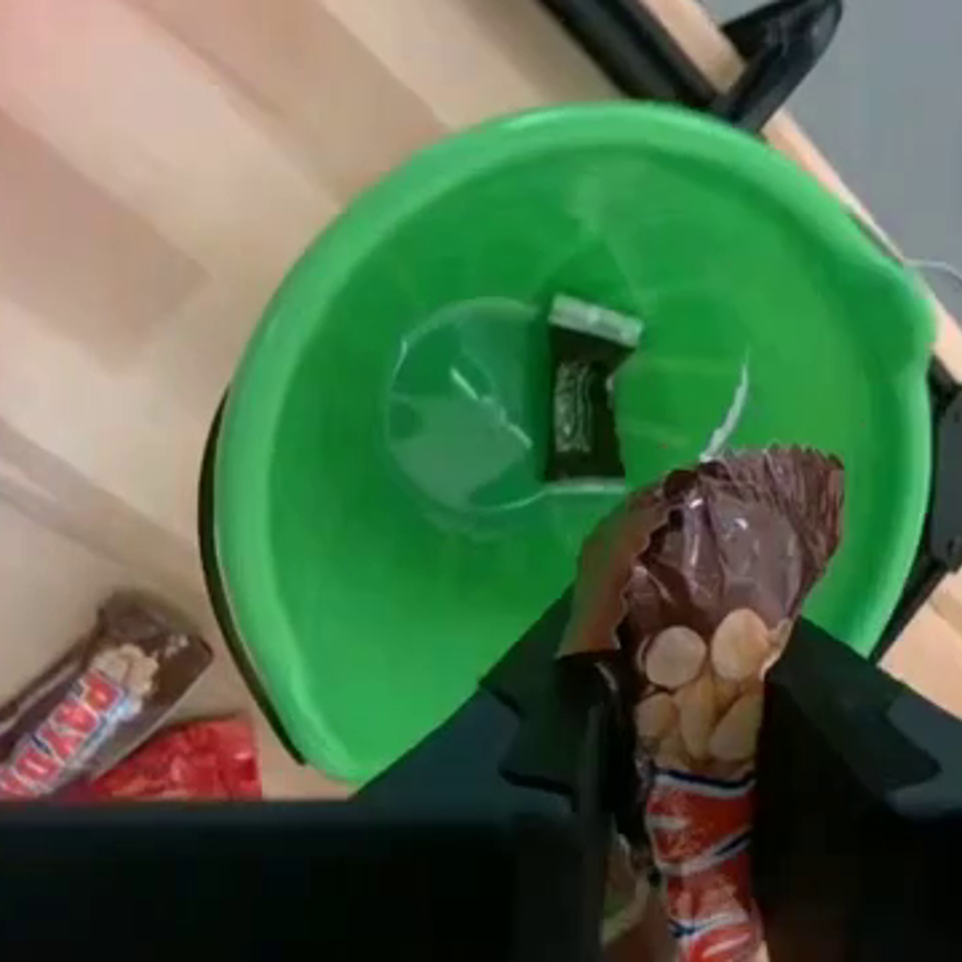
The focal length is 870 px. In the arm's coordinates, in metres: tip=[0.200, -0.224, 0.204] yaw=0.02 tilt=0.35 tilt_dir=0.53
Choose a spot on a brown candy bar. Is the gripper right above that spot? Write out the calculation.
Brown candy bar: pixel (704, 615)
Going straight down, the gripper lands at: (452, 421)
Gap right in the image ≈ -0.008 m, ignoring height (the point only appears right of the landing spot because of the viewpoint)
Gap up in the image ≈ 0.010 m, ignoring height (the point only appears below the landing spot because of the viewpoint)
Image right, in the arm's axes = (cos(yaw), sin(yaw)) = (cos(0.02), sin(0.02)) = (1.000, 0.020)
Image up, in the arm's axes = (-sin(yaw), cos(yaw)) = (-0.020, 1.000)
Move = gap right * image right + gap up * image up = -0.008 * (1.000, 0.020) + 0.010 * (-0.020, 1.000) = (-0.008, 0.010) m
New position = tip + move = (0.200, -0.224) + (-0.008, 0.010) = (0.192, -0.214) m
Distance to move = sqrt((-0.008)^2 + 0.010^2) = 0.013 m
Lined up (within 0.02 m)? 0.013 < 0.02, so yes
